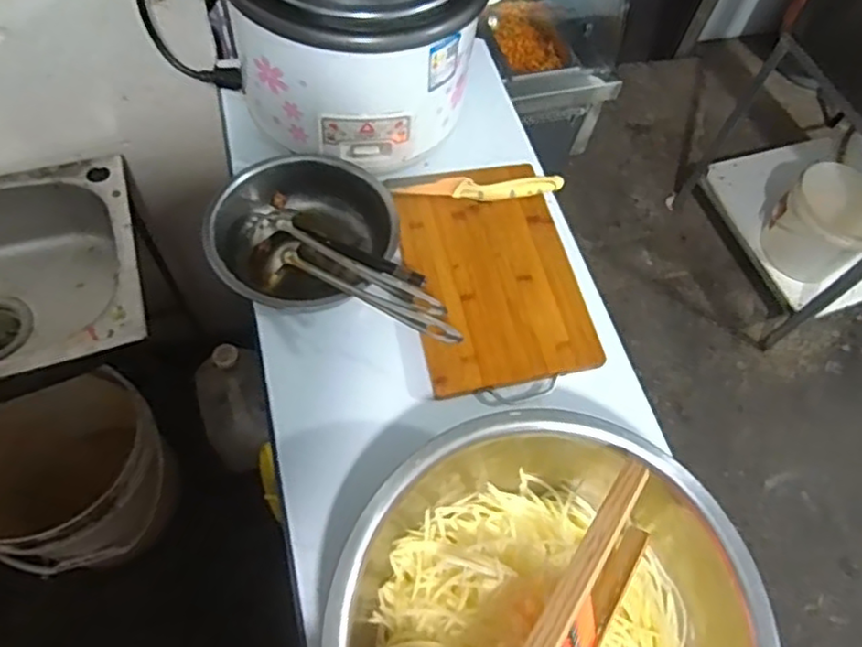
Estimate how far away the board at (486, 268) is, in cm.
79.1
